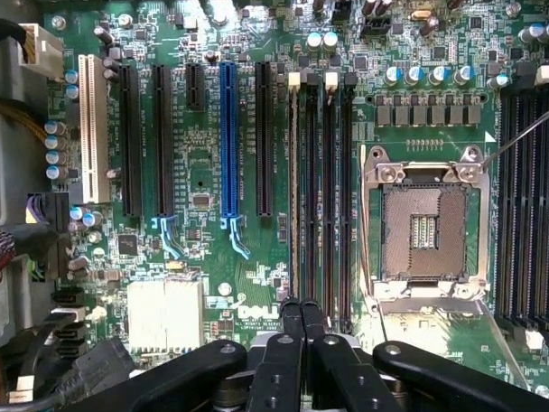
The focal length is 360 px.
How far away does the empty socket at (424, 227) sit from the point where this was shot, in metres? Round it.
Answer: Roughly 0.21m.
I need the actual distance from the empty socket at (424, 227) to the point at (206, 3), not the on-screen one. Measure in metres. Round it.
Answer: Roughly 0.19m.
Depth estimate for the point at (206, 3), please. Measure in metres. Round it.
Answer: Roughly 0.21m.
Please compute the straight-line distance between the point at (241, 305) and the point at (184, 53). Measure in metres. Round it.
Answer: Roughly 0.16m.
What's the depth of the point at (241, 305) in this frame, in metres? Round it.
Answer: Roughly 0.22m.
